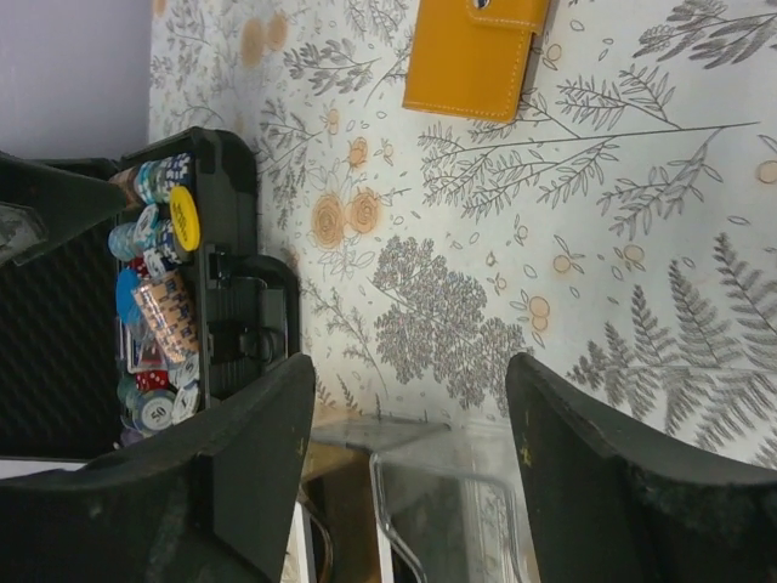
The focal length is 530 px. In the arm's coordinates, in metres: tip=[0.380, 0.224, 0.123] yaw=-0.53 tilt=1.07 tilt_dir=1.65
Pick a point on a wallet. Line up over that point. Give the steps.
Wallet: at (470, 47)
Spot straight below the gripper: (606, 324)
Offset right in the image ≈ -0.062 m
Offset up in the image ≈ 0.131 m
Image right, in the arm's axes = (cos(yaw), sin(yaw)) = (cos(-0.53), sin(-0.53)) = (0.863, -0.506)
Image up, in the arm's axes = (-sin(yaw), cos(yaw)) = (0.506, 0.863)
Move = offset right · image right + offset up · image up = -0.062 · (0.863, -0.506) + 0.131 · (0.506, 0.863) = (0.013, 0.144) m
New position = tip + move = (0.380, 0.224) + (0.013, 0.144) = (0.393, 0.368) m
Length of the move = √(0.013² + 0.144²) = 0.145 m
Already lined up (within 0.02 m)? 0.145 ≥ 0.02, so no
